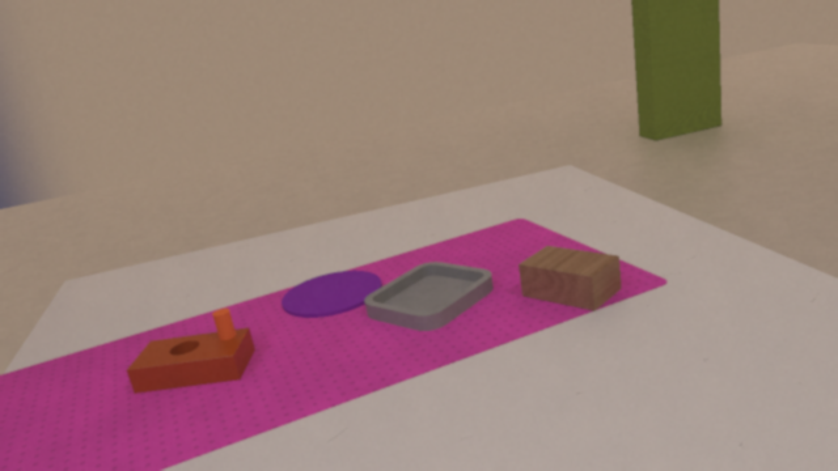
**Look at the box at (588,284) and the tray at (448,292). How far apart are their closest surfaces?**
Approximately 1.3 inches.

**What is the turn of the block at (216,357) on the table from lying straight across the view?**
Approximately 2 deg.

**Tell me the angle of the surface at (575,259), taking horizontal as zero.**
Approximately 0 deg.

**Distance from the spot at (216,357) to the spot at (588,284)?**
Approximately 12.0 inches.

